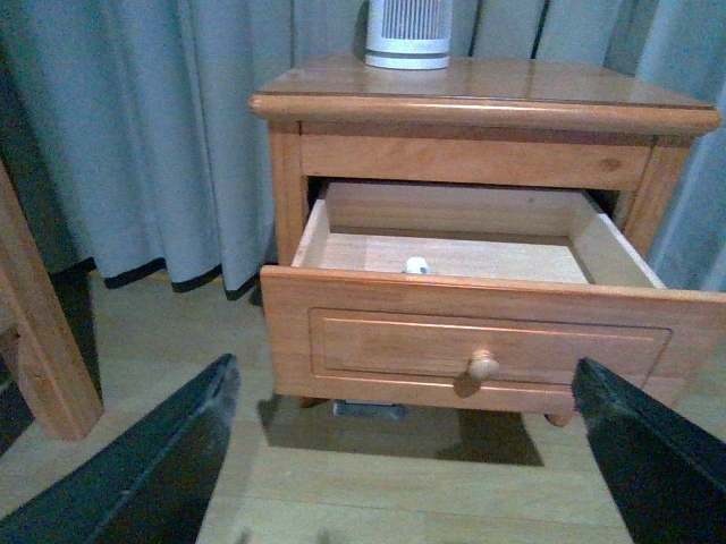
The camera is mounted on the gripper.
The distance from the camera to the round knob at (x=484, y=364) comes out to 38.0 cm.
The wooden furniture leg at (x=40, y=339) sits 58.8 cm from the camera.
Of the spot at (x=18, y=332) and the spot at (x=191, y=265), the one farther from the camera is the spot at (x=191, y=265).
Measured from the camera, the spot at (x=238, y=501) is 60.7 cm away.
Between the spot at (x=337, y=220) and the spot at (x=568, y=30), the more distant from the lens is the spot at (x=568, y=30).
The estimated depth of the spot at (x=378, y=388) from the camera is 42.0 cm.
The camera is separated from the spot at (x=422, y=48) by 62.8 cm.
